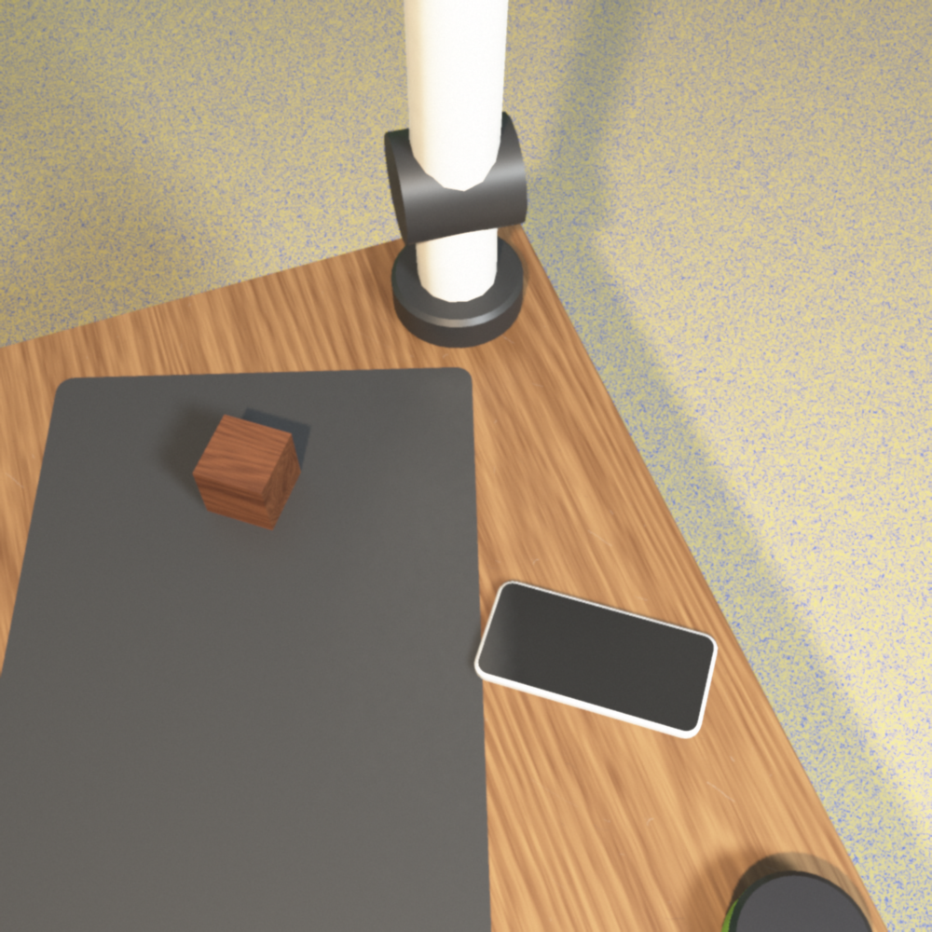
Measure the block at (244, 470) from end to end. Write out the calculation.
Physical span: about 7.2 cm
Edges: (201, 457), (294, 485)
Apparent span = sqrt((294 - 201)^2 + (485 - 457)^2) = 97 px
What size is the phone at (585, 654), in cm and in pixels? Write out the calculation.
Physical span: about 15.3 cm
Edges: (486, 626), (708, 690)
Apparent span = sqrt((708 - 486)^2 + (690 - 626)^2) = 231 px
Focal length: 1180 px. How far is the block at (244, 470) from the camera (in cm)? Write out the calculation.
Distance from the camera = focal length * physical span / apparent span = 1180 * 7.2 / 97 = 87.6 cm
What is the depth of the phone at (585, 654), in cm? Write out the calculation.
Distance from the camera = focal length * physical span / apparent span = 1180 * 15.3 / 231 = 78.2 cm
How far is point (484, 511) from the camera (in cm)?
86.8
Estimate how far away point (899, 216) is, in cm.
212.4
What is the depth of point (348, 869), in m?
0.733
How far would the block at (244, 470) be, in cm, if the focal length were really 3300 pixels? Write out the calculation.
Distance from the camera = focal length * physical span / apparent span = 3300 * 7.2 / 97 = 244.9 cm
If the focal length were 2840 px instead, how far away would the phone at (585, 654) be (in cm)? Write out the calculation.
Distance from the camera = focal length * physical span / apparent span = 2840 * 15.3 / 231 = 188.1 cm
